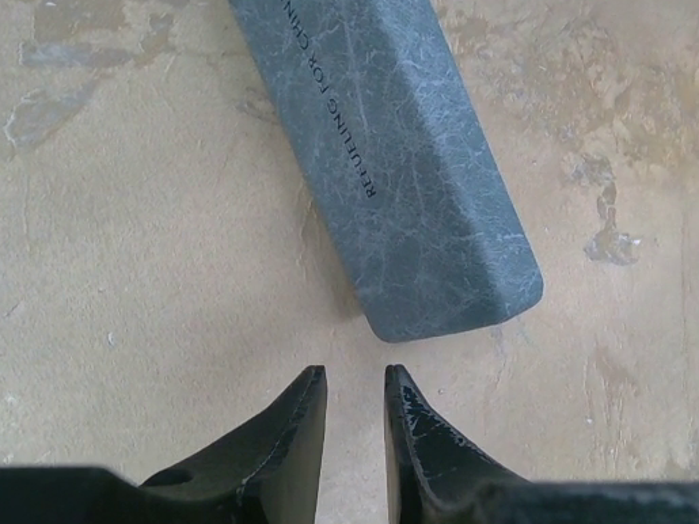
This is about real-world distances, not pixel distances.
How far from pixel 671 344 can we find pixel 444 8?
0.659ft

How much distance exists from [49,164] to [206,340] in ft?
0.25

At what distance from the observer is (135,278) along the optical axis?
183 mm

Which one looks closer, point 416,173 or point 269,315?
point 416,173

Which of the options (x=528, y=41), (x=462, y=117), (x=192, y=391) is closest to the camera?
(x=462, y=117)

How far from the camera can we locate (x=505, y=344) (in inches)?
8.95

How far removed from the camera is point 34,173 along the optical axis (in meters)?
0.18

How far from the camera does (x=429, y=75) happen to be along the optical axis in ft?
0.44

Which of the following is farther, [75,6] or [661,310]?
[661,310]

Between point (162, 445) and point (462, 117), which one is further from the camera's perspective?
point (162, 445)

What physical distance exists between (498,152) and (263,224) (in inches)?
4.49

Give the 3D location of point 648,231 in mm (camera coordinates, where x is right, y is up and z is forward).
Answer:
(156, 16, 265)

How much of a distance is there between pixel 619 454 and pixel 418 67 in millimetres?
208

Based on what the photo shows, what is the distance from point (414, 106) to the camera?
0.13m

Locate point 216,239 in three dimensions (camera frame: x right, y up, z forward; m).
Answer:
(-0.048, 0.008, 0.194)

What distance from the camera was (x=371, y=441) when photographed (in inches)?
7.91

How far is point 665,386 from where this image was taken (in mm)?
255

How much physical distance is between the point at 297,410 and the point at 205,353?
0.09m

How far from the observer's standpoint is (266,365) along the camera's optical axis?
193 mm

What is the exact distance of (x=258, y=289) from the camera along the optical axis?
19.6 centimetres

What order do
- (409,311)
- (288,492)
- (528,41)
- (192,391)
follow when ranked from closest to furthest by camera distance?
(288,492), (409,311), (192,391), (528,41)

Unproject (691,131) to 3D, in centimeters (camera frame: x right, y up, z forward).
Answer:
(19.3, 7.4, 28.8)

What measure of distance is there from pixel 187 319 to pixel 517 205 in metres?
0.15
